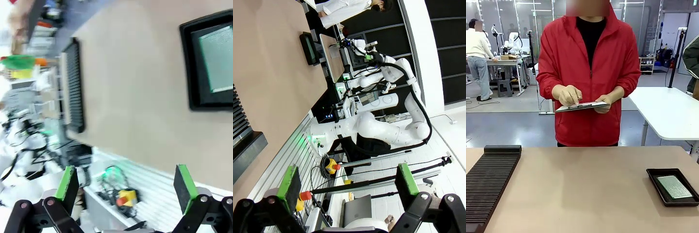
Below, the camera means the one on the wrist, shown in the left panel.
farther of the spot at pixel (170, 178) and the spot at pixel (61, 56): The spot at pixel (61, 56)
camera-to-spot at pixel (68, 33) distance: 142.6in
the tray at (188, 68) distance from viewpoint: 12.9in
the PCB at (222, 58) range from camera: 10.8in
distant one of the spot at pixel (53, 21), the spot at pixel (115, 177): The spot at pixel (53, 21)
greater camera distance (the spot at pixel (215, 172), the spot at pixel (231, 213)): The spot at pixel (215, 172)
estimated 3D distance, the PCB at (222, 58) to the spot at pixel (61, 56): 40.2in
